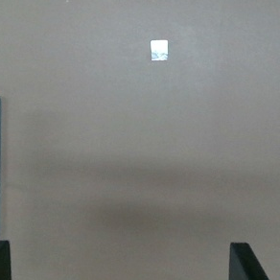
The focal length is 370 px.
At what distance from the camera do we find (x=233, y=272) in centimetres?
14.4

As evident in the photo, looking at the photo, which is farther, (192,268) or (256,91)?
(192,268)

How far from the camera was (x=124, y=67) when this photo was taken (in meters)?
0.568

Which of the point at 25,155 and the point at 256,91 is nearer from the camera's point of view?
the point at 256,91

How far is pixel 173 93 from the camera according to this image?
56.7 centimetres

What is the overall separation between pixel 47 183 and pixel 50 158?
40mm

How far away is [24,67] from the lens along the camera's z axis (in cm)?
57.9

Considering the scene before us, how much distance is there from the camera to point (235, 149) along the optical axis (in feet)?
1.873

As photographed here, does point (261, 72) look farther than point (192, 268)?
No

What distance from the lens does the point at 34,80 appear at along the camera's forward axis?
1.905 feet

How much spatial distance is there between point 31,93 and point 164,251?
32.6 centimetres

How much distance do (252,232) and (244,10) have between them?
0.341m

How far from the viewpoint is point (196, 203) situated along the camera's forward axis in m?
0.586

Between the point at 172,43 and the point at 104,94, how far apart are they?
130 millimetres

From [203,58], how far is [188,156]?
0.152 meters

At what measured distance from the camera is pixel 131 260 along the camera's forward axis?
0.605 metres

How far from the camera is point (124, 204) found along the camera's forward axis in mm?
594

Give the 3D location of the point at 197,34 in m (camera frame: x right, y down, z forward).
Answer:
(0.088, -0.161, 0.553)

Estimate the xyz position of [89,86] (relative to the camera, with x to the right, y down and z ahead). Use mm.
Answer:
(-78, -83, 575)

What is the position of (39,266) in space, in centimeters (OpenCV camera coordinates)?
(-16.2, 20.4, 61.8)

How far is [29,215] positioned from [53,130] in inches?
5.60
